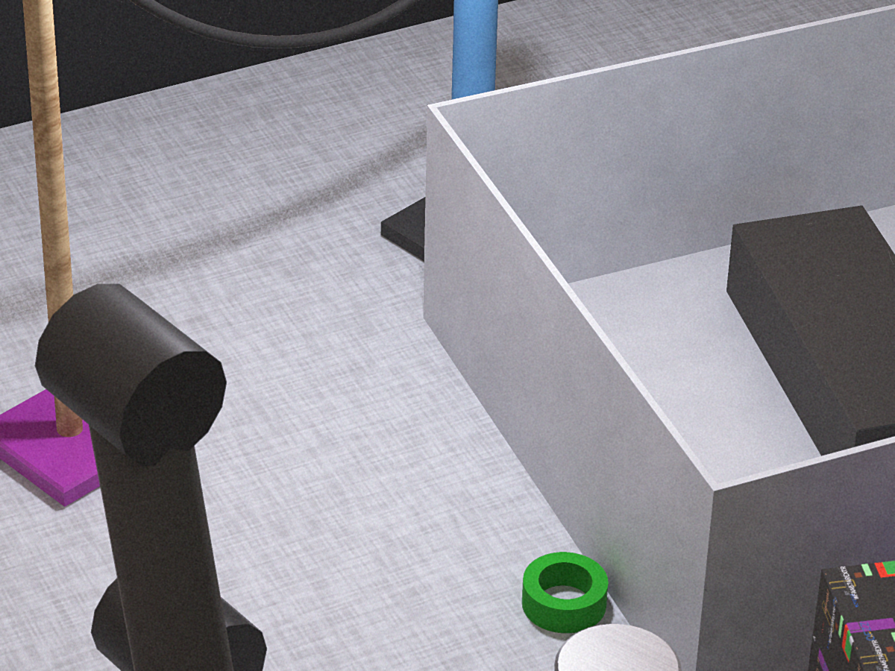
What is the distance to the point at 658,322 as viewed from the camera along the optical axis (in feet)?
6.450

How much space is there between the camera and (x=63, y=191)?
68.17 inches

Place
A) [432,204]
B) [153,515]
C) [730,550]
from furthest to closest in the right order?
[432,204]
[730,550]
[153,515]

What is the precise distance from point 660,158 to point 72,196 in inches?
16.54

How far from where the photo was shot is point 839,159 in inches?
79.96

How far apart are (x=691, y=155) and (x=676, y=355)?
139mm

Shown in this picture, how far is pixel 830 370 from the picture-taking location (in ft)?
6.026

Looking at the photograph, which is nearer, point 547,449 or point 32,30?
point 32,30

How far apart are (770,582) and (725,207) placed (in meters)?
0.437

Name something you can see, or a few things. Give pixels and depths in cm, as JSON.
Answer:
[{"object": "box", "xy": [823, 318], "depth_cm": 187.9}]

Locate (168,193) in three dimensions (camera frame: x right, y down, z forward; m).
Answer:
(-0.196, -0.100, 2.077)

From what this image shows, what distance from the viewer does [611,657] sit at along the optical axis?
152.9cm

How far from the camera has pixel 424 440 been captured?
1869mm

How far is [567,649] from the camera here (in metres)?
1.533

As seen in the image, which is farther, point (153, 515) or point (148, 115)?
point (148, 115)

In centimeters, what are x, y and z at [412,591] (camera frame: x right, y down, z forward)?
(-2.1, 15.3, 175.8)

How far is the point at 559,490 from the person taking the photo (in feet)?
5.903

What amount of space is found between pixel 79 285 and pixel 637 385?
0.497 m
